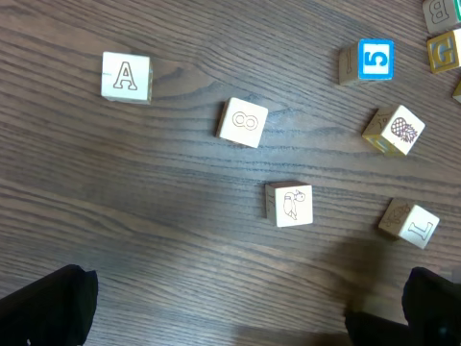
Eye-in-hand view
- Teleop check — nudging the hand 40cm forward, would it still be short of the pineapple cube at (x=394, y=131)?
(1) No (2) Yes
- 1
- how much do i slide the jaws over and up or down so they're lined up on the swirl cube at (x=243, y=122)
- 0.3cm right; 0.6cm up.
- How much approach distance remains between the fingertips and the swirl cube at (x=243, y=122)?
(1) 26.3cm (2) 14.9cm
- 2
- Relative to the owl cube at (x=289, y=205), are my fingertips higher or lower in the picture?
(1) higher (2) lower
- 2
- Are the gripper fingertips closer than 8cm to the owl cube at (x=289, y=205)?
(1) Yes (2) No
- 2
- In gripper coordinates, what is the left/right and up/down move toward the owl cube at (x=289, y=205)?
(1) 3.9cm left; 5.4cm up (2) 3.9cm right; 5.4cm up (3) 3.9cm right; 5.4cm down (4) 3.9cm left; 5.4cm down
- 3
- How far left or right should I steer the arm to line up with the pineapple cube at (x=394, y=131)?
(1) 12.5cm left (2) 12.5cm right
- 2
